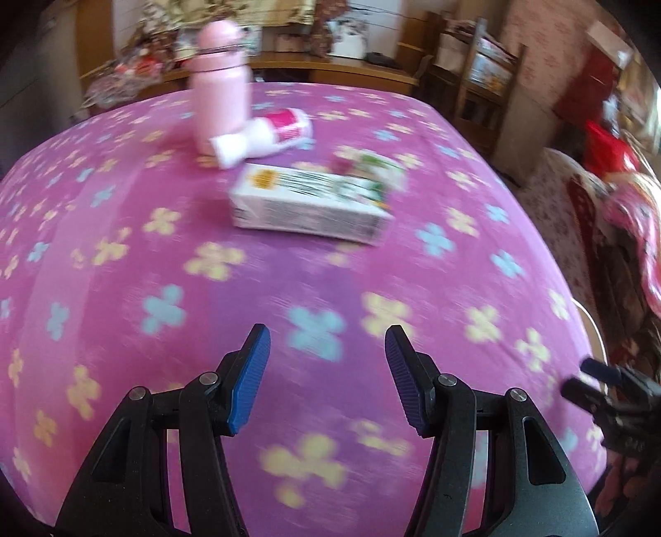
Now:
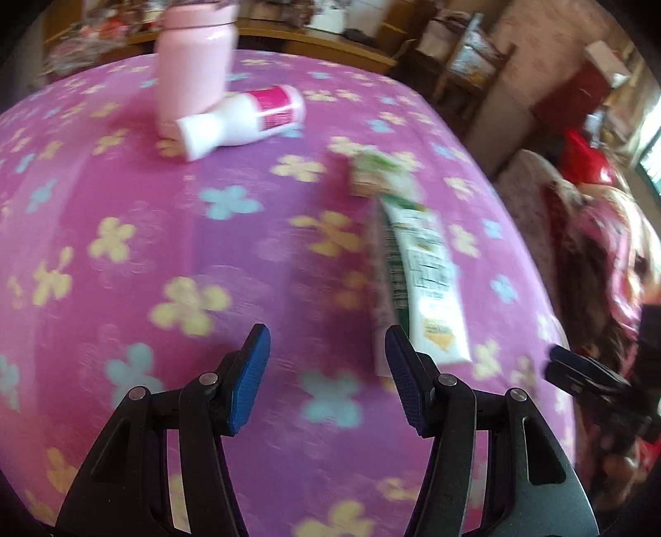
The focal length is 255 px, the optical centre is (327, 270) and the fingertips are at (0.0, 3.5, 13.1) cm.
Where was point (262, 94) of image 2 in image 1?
[275, 117]
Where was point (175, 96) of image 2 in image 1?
[207, 122]
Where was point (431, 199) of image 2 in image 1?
[428, 189]
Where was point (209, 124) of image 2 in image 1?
[235, 141]
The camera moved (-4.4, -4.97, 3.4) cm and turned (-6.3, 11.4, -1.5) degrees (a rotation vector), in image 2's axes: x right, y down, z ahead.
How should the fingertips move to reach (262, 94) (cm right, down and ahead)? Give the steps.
Same point in image 1: (275, 117)
Lens distortion: large, but it mostly cancels out here
Corrected for the turn = (275, 117) rotated by (6.3, -11.4, 1.5) degrees = (218, 62)
Disparity in x = 218 − 262 = -44 px
Pixels from centre = 218 − 327 = -109 px
Depth = (focal length × move right − pixels from centre × move ahead) ÷ disparity = (255 × (-4.4) − (-109) × 3.4) ÷ (-44) = (-1122 − (-370.6)) ÷ (-44) = -751.4 ÷ (-44) = 17.1 cm
Right of the camera ≈ -5.4 cm
Down from the camera ≈ -14.7 cm
Offset = (right, down, depth) − fingertips = (-5.4, -14.7, 17.1) − (0.0, 3.5, 13.1) = (-5.4, -18.2, 4.0) cm
Between the fingers? no
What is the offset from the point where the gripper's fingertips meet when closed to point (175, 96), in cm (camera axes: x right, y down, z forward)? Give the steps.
Same point in image 1: (207, 122)
Lens distortion: too large to triangulate
Depth ≈ 14.3 cm
Right of the camera ≈ -12.4 cm
Down from the camera ≈ -14.1 cm
Offset = (right, down, depth) − fingertips = (-12.4, -14.1, 14.3) − (0.0, 3.5, 13.1) = (-12.4, -17.6, 1.2) cm
Between the fingers? no
